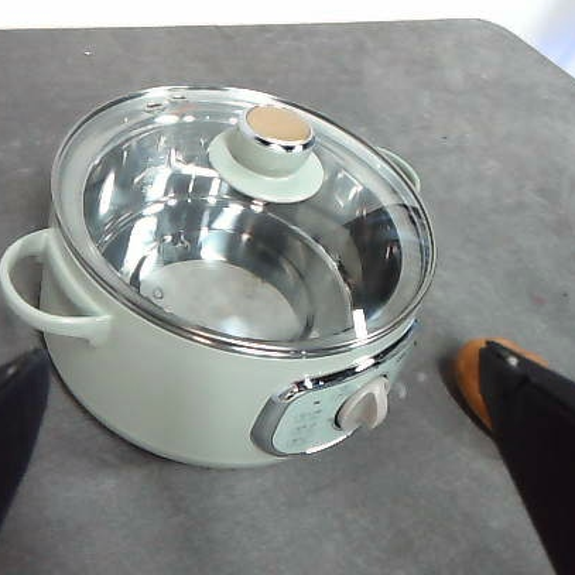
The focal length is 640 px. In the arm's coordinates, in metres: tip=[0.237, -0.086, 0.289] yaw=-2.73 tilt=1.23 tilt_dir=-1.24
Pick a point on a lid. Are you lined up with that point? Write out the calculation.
Lid: at (240, 221)
Where the gripper would land if lowered straight down: below the image
Error right in the image ~ 0.030 m
Error up in the image ~ 0.310 m
Image right, in the arm's axes = (cos(yaw), sin(yaw)) = (cos(-2.73), sin(-2.73)) = (-0.916, -0.400)
Image up, in the arm's axes = (-sin(yaw), cos(yaw)) = (0.400, -0.916)
Move = error right * image right + error up * image up = 0.030 * (-0.916, -0.400) + 0.310 * (0.400, -0.916) = (0.097, -0.296) m
New position = tip + move = (0.237, -0.086) + (0.097, -0.296) = (0.334, -0.382) m
Distance to move = sqrt(0.097**2 + (-0.296)**2) = 0.311 m
Lined up (within 0.02 m)? 0.311 >= 0.02, so no
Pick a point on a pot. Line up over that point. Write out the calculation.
Pot: at (236, 253)
Where the gripper would land if lowered straight down: below the image
Error right in the image ~ 0.033 m
Error up in the image ~ 0.303 m
Image right, in the arm's axes = (cos(yaw), sin(yaw)) = (cos(-2.73), sin(-2.73)) = (-0.916, -0.400)
Image up, in the arm's axes = (-sin(yaw), cos(yaw)) = (0.400, -0.916)
Move = error right * image right + error up * image up = 0.033 * (-0.916, -0.400) + 0.303 * (0.400, -0.916) = (0.091, -0.291) m
New position = tip + move = (0.237, -0.086) + (0.091, -0.291) = (0.328, -0.377) m
Distance to move = sqrt(0.091**2 + (-0.291)**2) = 0.305 m
Already lined up (within 0.02 m)? 0.305 >= 0.02, so no
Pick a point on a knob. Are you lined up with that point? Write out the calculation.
Knob: at (365, 408)
Where the gripper would land if lowered straight down: below the image
Error right in the image ~ 0.103 m
Error up in the image ~ 0.131 m
Image right, in the arm's axes = (cos(yaw), sin(yaw)) = (cos(-2.73), sin(-2.73)) = (-0.916, -0.400)
Image up, in the arm's axes = (-sin(yaw), cos(yaw)) = (0.400, -0.916)
Move = error right * image right + error up * image up = 0.103 * (-0.916, -0.400) + 0.131 * (0.400, -0.916) = (-0.042, -0.161) m
New position = tip + move = (0.237, -0.086) + (-0.042, -0.161) = (0.195, -0.247) m
Distance to move = sqrt((-0.042)**2 + (-0.161)**2) = 0.166 m
Lined up (within 0.02 m)? 0.166 >= 0.02, so no
